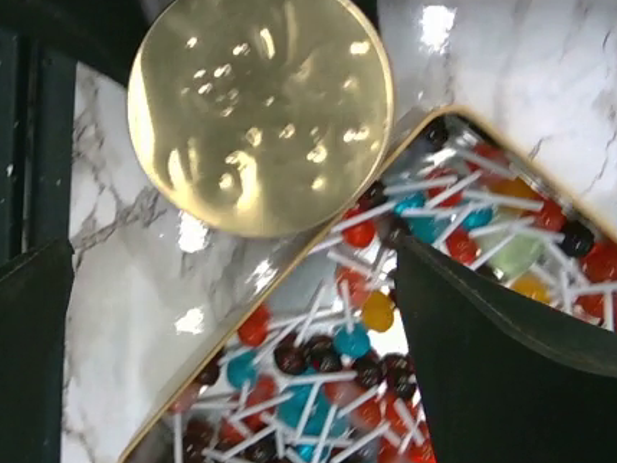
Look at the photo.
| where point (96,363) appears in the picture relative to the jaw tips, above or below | Below. |
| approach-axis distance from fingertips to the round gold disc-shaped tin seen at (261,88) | 4.9 cm. |
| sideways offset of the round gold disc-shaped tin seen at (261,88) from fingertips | Right by 0.8 cm. |
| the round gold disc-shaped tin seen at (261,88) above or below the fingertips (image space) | Above. |
